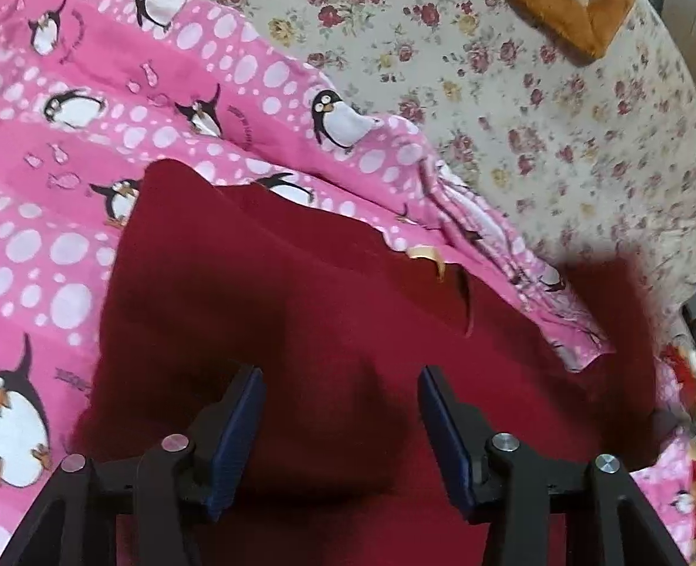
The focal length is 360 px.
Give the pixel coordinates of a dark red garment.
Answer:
(284, 309)

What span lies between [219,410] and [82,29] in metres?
0.329

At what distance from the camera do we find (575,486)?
6.3 centimetres

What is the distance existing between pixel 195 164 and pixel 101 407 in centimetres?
19.0

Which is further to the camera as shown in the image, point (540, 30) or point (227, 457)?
point (540, 30)

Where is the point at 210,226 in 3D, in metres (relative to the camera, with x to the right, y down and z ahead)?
(-0.063, -0.026, 0.157)

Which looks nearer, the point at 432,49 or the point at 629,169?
the point at 432,49

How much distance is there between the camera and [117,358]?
0.351ft

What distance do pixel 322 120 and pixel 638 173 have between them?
0.508m

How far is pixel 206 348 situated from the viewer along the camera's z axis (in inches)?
5.06

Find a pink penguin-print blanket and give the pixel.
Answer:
(20, 121)

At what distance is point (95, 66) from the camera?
20.5 cm

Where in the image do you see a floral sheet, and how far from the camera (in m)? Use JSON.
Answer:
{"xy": [460, 33], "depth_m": 0.294}

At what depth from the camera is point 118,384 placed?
10.2 centimetres

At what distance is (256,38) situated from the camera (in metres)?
0.227

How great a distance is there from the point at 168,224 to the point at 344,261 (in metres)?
0.114

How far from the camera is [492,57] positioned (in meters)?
0.316

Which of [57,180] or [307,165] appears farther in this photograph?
[307,165]

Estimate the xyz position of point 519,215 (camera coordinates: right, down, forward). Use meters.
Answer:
(0.189, -0.073, 0.362)

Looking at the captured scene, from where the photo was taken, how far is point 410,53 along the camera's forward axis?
11.40 inches
